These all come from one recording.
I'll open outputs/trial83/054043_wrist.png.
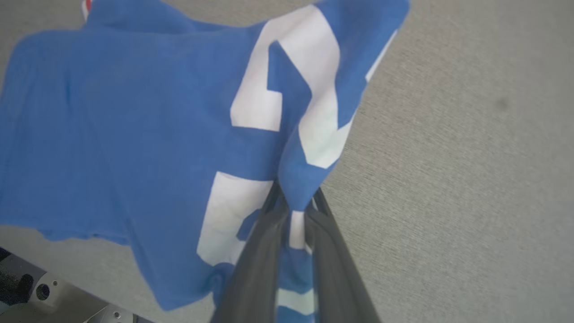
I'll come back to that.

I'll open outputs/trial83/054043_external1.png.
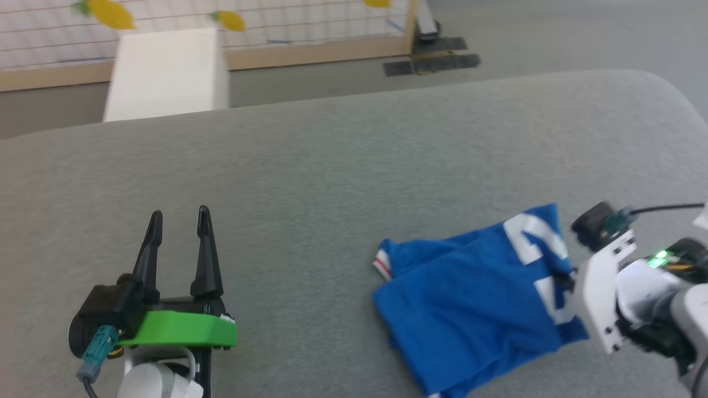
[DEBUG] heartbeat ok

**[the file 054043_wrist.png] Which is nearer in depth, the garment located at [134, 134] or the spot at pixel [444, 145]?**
The garment located at [134, 134]

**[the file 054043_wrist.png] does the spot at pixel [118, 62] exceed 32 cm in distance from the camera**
No

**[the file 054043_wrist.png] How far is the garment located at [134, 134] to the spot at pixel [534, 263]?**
33.7 cm

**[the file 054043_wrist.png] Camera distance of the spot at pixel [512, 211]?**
18.5 cm

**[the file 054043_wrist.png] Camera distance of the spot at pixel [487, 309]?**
18.0 cm

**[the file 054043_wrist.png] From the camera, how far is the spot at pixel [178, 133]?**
12.3 cm

